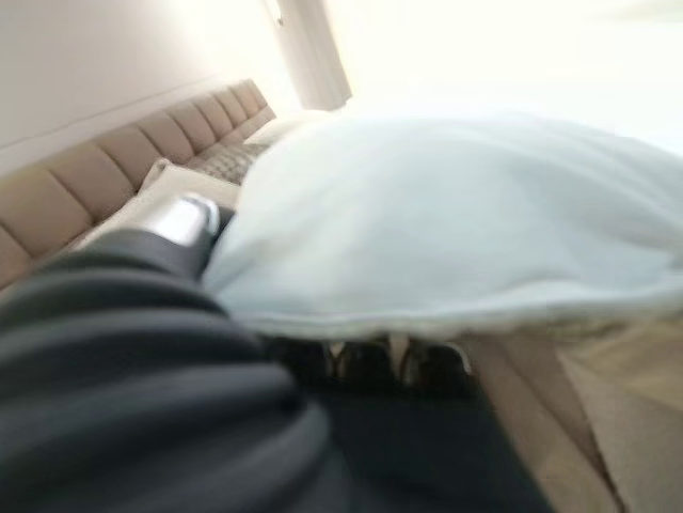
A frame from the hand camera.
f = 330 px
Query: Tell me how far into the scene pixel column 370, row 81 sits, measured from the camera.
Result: ~121.2 in
